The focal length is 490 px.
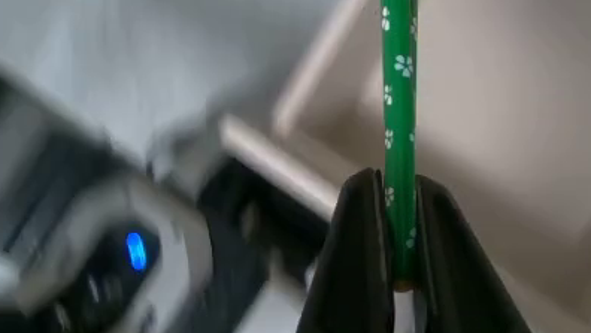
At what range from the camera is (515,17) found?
1.672ft

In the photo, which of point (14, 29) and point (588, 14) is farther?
point (14, 29)

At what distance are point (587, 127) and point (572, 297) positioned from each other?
182 mm

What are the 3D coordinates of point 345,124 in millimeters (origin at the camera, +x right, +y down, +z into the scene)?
(60, -48, 571)

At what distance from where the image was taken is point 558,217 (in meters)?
0.493

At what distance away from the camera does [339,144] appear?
574mm

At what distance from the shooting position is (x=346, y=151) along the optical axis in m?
0.563

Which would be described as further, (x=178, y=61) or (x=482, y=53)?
(x=178, y=61)

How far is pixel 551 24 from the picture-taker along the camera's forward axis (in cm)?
49.7

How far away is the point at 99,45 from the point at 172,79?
213mm

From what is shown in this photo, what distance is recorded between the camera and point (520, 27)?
1.667ft

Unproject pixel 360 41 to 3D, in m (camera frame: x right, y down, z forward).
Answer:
(0.066, -0.123, 0.486)

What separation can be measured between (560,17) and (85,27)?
1042 mm

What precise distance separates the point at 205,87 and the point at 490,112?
0.690 meters

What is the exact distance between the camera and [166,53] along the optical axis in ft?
3.651

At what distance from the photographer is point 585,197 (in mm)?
483

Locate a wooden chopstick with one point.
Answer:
(397,69)
